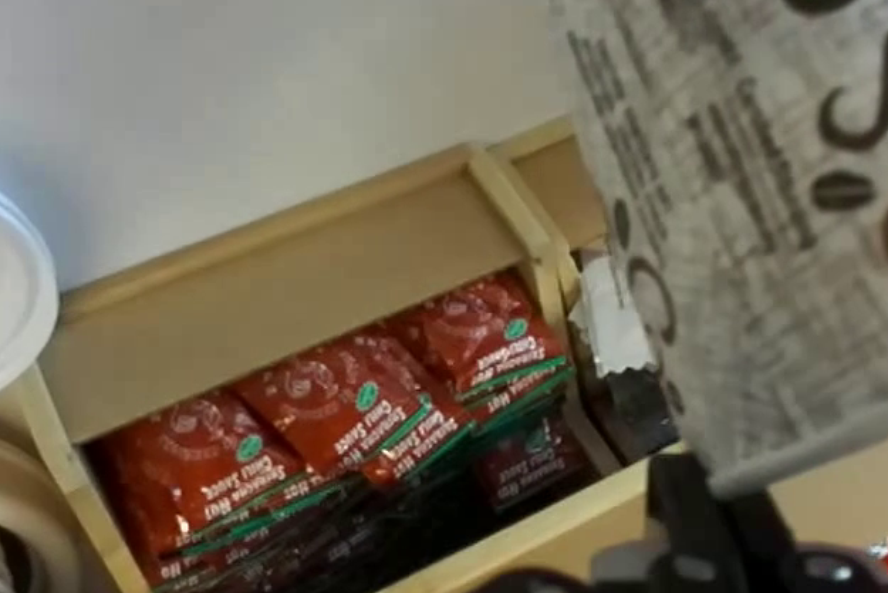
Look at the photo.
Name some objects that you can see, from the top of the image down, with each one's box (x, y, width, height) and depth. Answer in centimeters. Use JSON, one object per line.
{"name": "red sauce packet", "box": [388, 273, 179, 127], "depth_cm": 33.0}
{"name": "red sauce packet", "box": [234, 330, 232, 155], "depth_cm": 31.6}
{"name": "red sauce packet", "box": [466, 367, 107, 61], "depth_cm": 33.9}
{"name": "red sauce packet", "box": [95, 391, 212, 166], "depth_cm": 30.8}
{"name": "red sauce packet", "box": [473, 415, 117, 96], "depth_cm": 35.9}

